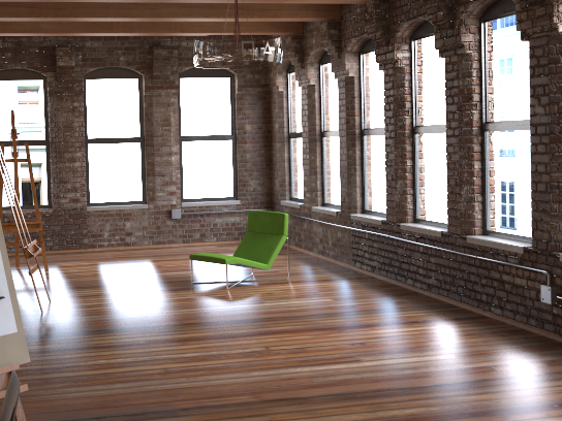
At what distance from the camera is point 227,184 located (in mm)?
14742

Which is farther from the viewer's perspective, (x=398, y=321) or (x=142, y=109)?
(x=142, y=109)

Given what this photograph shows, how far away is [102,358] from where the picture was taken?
695 centimetres

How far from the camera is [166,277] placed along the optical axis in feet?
36.6

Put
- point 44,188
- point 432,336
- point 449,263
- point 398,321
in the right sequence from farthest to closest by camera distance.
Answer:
point 44,188 → point 449,263 → point 398,321 → point 432,336

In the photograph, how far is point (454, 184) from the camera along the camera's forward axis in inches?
350

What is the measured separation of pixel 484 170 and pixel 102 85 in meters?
7.32

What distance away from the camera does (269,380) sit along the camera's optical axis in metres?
6.27

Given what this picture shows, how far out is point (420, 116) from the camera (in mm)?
9915

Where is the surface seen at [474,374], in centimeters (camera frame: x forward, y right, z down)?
(637, 131, 111)

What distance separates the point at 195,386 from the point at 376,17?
5305 millimetres

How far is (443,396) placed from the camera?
5.83 meters

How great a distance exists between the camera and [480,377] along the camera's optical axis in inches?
248

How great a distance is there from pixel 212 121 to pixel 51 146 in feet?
8.51

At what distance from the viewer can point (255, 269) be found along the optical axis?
38.1 ft

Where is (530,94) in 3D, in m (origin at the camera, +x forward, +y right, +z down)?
(7.56, 2.02, -0.95)

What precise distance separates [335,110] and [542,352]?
6.03 metres

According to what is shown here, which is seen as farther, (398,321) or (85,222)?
(85,222)

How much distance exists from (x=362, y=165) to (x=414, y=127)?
156 cm

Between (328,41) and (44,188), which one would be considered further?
(44,188)

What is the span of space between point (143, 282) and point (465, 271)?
3.91m

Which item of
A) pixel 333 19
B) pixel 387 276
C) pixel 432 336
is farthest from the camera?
pixel 333 19

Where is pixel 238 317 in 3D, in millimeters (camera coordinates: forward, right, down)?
(8511, -401, 990)
